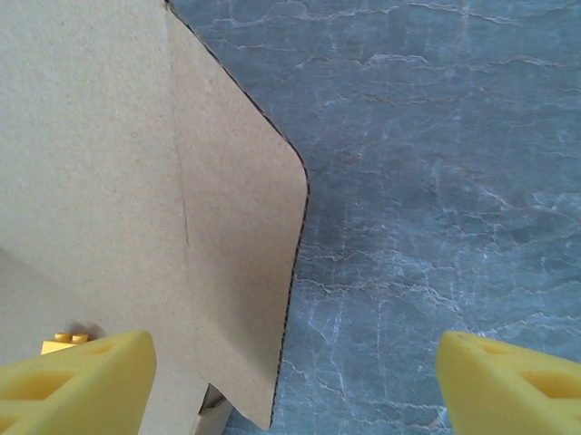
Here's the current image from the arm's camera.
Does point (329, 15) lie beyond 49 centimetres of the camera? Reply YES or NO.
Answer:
NO.
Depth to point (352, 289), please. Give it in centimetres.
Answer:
21.0 centimetres.
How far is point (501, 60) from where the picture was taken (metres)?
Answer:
Somewhere near 0.213 metres.
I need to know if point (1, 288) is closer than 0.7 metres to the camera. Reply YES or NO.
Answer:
YES.
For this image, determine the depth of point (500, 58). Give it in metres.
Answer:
0.214 metres.
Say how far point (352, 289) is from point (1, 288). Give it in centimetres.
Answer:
About 28.3 centimetres.
